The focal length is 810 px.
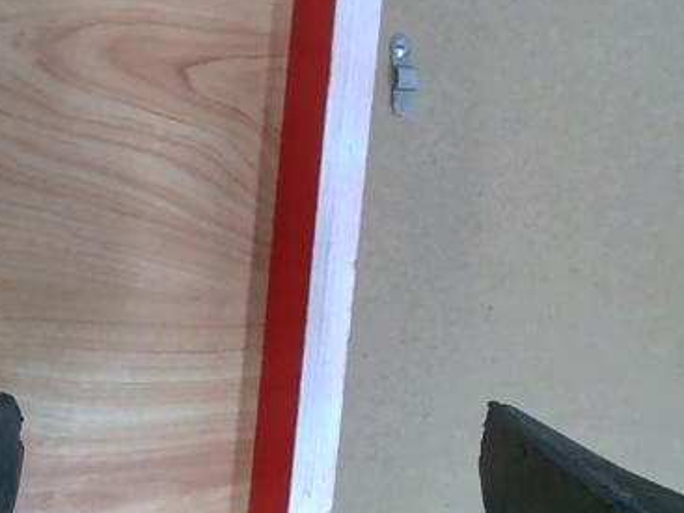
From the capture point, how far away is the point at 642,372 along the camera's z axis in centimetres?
34.4

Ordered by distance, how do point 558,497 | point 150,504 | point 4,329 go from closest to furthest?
point 558,497
point 4,329
point 150,504

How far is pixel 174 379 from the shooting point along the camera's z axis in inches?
8.64

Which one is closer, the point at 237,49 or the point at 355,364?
the point at 237,49

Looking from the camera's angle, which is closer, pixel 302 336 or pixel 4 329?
pixel 4 329

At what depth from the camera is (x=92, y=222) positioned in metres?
0.201

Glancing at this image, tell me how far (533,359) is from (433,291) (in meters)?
0.060

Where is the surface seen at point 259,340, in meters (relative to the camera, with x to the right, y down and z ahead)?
(-0.025, 0.025, 0.237)

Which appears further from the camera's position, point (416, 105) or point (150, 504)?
point (416, 105)

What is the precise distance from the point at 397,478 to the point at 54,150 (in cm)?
15.1

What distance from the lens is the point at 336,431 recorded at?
235 millimetres

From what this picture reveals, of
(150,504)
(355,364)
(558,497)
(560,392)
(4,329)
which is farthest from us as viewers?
(560,392)

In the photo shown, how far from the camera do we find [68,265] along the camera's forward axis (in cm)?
19.8

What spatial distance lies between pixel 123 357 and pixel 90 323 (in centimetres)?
1.3

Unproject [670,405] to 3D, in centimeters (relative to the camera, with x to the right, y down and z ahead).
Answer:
(14.0, 6.5, 35.8)

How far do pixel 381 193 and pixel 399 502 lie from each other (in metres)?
0.103

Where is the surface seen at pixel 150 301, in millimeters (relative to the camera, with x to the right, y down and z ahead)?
(-52, 12, 213)

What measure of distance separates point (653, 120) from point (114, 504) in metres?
0.250

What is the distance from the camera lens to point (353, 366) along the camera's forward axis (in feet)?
0.807

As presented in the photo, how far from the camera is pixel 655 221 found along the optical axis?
0.341 metres

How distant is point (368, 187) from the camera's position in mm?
243

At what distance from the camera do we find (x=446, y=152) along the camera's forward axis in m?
0.264

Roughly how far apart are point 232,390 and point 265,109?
0.267 feet
